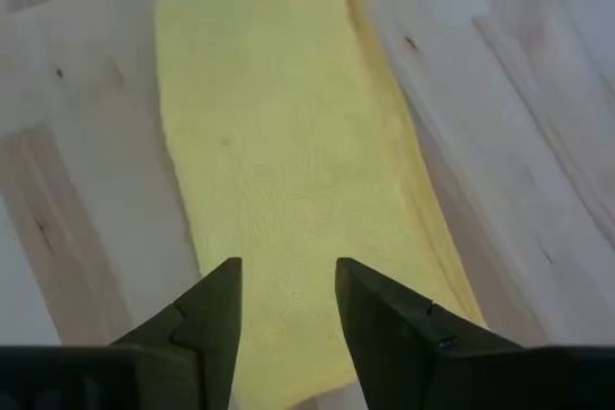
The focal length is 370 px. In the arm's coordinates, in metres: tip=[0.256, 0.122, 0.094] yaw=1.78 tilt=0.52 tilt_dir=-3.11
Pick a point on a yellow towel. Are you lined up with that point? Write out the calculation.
Yellow towel: at (292, 142)
Where the gripper would land: (253, 267)
Offset right in the image ≈ 0.024 m
Offset up in the image ≈ 0.078 m
Image right, in the arm's axes = (cos(yaw), sin(yaw)) = (cos(1.78), sin(1.78)) = (-0.208, 0.978)
Image up, in the arm's axes = (-sin(yaw), cos(yaw)) = (-0.978, -0.208)
Move = offset right × image right + offset up × image up = 0.024 × (-0.208, 0.978) + 0.078 × (-0.978, -0.208) = (-0.081, 0.007) m
Target = tip + move = (0.256, 0.122) + (-0.081, 0.007) = (0.175, 0.129) m
Distance to move = √((-0.081)² + 0.007²) = 0.081 m
Lined up (within 0.02 m)? 0.081 ≥ 0.02, so no
